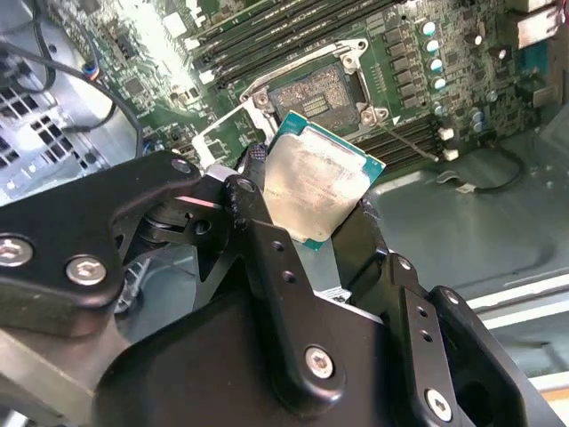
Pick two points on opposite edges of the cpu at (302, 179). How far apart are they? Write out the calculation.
Real span ≈ 4.3 cm
Edges: (266, 158), (353, 209)
Span in the image = √((353 − 266)² + (209 − 158)²) = 101 px
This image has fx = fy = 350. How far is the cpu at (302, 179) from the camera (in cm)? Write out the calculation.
Distance = focal length × real span ÷ span in the image = 350 × 4.3 ÷ 101 = 14.9 cm
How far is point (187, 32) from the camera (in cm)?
24.9
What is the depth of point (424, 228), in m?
0.263
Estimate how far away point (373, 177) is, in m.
0.142
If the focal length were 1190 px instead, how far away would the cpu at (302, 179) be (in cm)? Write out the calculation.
Distance = focal length × real span ÷ span in the image = 1190 × 4.3 ÷ 101 = 50.7 cm
